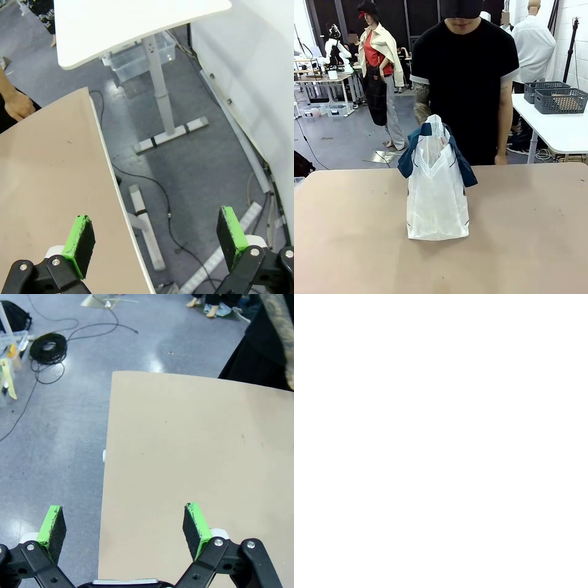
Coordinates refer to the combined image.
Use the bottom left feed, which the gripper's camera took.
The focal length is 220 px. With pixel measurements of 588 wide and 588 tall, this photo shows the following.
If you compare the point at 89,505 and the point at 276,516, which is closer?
the point at 276,516

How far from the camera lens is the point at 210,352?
6.081 feet

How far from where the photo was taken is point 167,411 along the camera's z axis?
20.59 inches

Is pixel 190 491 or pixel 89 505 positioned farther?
pixel 89 505

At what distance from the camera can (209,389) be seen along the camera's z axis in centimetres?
56.7

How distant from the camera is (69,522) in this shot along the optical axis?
1.173 meters

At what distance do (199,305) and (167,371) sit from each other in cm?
127.2

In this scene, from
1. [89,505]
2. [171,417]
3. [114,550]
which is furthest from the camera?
[89,505]

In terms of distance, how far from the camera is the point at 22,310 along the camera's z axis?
5.712ft

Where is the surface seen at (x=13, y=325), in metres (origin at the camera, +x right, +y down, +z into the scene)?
(-1.302, -1.183, 1.719)

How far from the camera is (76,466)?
1.323 meters

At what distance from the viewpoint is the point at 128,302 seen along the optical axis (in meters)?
2.087

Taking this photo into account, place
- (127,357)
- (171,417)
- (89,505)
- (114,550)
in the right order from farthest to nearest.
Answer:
(127,357), (89,505), (171,417), (114,550)

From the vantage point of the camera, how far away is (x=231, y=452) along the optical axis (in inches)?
19.53

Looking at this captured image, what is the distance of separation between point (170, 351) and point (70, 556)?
170.6 cm

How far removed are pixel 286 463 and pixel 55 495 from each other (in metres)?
1.200

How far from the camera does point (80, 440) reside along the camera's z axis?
1400mm

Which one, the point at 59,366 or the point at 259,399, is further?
the point at 59,366

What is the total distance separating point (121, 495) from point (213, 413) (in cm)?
29.9

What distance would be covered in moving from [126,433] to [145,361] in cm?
137.1

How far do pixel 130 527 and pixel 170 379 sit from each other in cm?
37.8

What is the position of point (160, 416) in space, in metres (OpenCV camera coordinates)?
(0.031, -0.058, 0.514)

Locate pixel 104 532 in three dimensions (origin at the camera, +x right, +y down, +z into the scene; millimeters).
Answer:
(-77, 171, 386)
